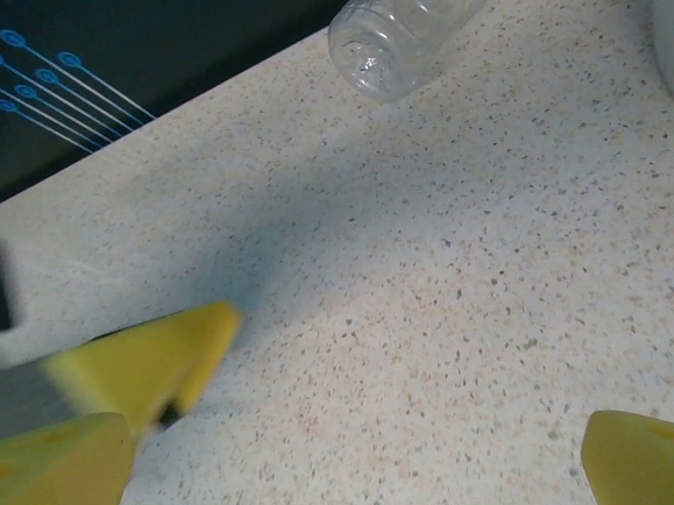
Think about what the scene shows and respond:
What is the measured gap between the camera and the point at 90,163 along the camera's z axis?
0.528 m

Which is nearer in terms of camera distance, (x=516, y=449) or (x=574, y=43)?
(x=516, y=449)

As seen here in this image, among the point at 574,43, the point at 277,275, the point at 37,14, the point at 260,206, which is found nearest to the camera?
the point at 574,43

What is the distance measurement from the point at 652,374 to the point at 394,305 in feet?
0.440

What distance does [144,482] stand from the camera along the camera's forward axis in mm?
335

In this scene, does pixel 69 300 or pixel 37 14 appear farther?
pixel 69 300

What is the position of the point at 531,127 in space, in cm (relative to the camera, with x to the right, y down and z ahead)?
(11.3, -7.3, 26.4)

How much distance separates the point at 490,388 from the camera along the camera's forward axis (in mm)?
231

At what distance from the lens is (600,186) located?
23.4 cm

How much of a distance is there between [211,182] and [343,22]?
171 millimetres

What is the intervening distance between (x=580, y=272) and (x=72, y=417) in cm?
22.4

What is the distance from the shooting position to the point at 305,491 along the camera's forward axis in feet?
0.876

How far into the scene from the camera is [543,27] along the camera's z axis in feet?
0.919

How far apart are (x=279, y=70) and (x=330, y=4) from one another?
0.222ft

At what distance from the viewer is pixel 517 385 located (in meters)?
0.225

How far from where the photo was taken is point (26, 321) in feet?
1.623

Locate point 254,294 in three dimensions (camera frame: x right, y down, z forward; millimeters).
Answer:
(-60, 31, 335)

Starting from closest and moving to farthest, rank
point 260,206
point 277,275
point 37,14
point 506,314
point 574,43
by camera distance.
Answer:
point 506,314
point 574,43
point 277,275
point 260,206
point 37,14

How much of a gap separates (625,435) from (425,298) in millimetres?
188

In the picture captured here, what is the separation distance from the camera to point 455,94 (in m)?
0.298

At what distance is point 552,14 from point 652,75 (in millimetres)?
75

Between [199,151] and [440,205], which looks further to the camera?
[199,151]

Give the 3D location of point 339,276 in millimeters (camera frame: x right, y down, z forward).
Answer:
(2, 16, 301)
